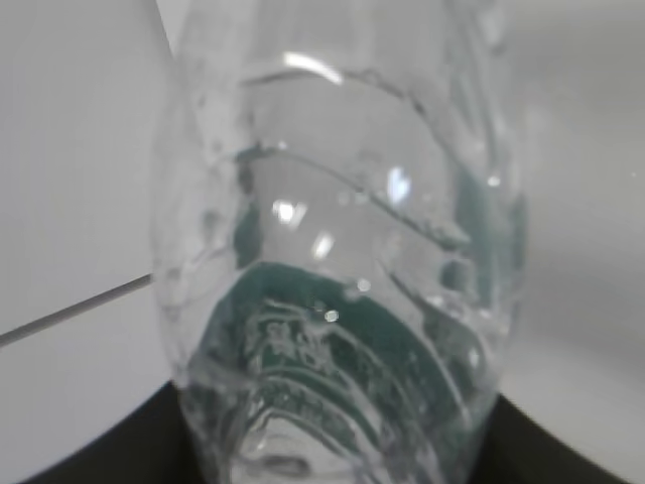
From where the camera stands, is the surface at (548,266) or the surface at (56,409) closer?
The surface at (548,266) is closer.
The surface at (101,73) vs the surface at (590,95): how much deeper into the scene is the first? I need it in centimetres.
Just about 16.8 cm.
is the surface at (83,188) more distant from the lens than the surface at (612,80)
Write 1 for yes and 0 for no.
1
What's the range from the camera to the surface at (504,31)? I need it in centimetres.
The surface at (504,31) sits about 19.6 cm away.
